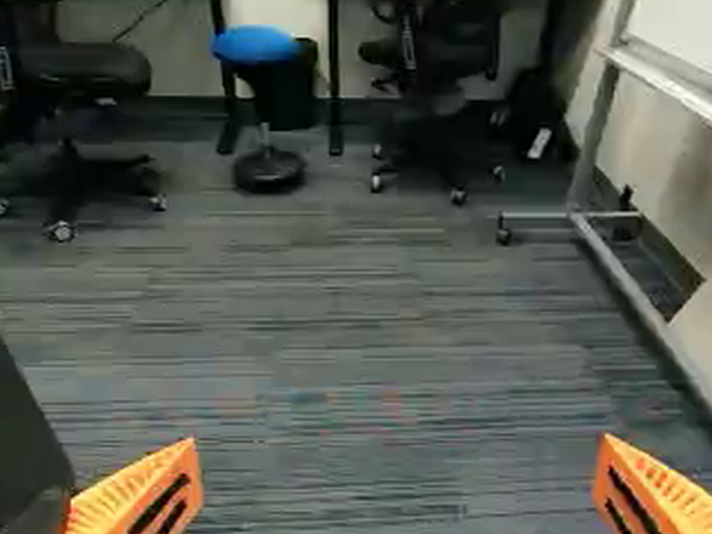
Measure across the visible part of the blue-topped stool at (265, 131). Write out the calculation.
Real span: about 63.5 cm
Endpoints: (265, 27), (265, 192)
Span in the image = 192 - 27 = 165 px
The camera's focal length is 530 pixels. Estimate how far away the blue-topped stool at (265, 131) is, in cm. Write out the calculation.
Depth = focal length * real span / span in the image = 530 * 63.5 / 165 = 204.0 cm
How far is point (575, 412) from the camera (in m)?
1.396
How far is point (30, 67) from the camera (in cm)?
170.2
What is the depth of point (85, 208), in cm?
218.4
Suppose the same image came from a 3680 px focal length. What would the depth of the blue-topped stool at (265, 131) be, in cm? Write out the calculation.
Depth = focal length * real span / span in the image = 3680 * 63.5 / 165 = 1416.2 cm
